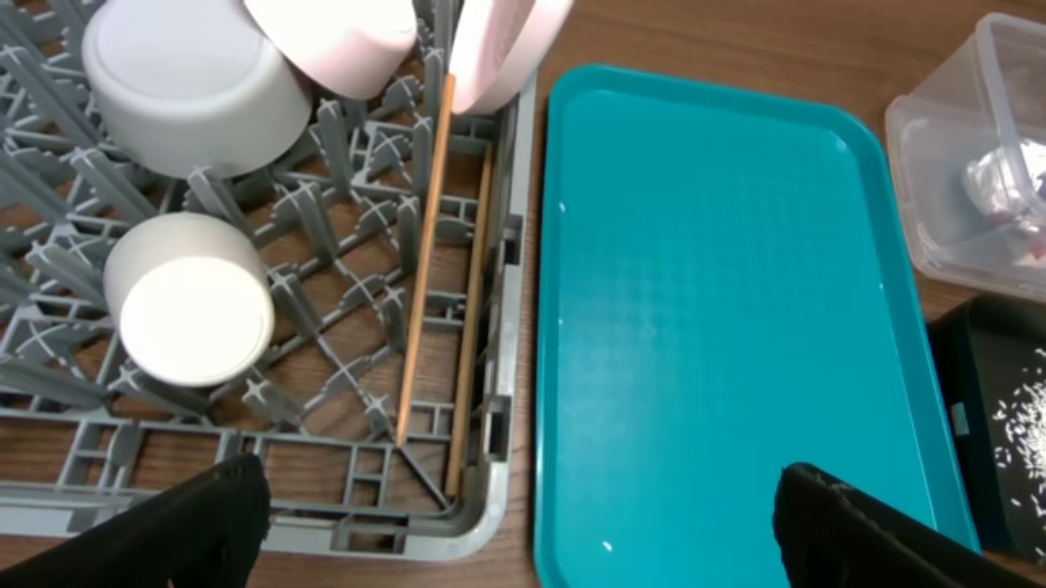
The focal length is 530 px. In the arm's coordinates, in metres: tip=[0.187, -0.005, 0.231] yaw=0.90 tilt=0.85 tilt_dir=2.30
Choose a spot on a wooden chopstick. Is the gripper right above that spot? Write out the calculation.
Wooden chopstick: pixel (448, 80)
Going straight down, the gripper lands at: (444, 497)
Gap right in the image ≈ -0.018 m
Gap up in the image ≈ 0.249 m
Image right, in the arm's axes = (cos(yaw), sin(yaw)) = (cos(0.90), sin(0.90)) = (0.622, 0.783)
Image up, in the arm's axes = (-sin(yaw), cos(yaw)) = (-0.783, 0.622)
Move = gap right · image right + gap up · image up = -0.018 · (0.622, 0.783) + 0.249 · (-0.783, 0.622) = (-0.206, 0.141) m
Goal = tip + move = (0.187, -0.005) + (-0.206, 0.141) = (-0.019, 0.136) m
Length of the move = √((-0.206)² + 0.141²) = 0.250 m
Lined up (within 0.02 m)? 0.250 ≥ 0.02, so no
